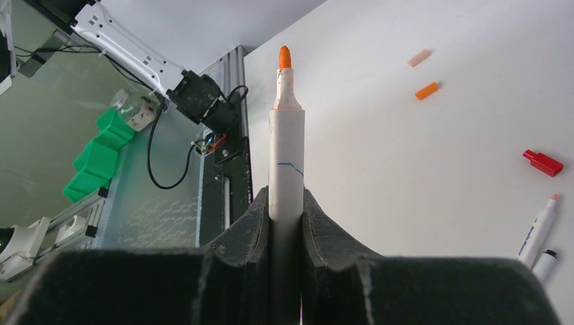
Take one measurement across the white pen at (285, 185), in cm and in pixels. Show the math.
True size: about 1.2 cm
Opposite edges: (268, 185), (303, 185)
Size in pixels = 303 - 268 = 35 px
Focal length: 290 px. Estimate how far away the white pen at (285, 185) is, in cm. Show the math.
Depth = focal length * true size / size in pixels = 290 * 1.2 / 35 = 9.9 cm
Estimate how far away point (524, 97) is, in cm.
35.1
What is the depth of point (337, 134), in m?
0.48
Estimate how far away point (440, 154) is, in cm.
37.3
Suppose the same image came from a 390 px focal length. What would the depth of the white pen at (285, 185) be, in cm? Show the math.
Depth = focal length * true size / size in pixels = 390 * 1.2 / 35 = 13.4 cm
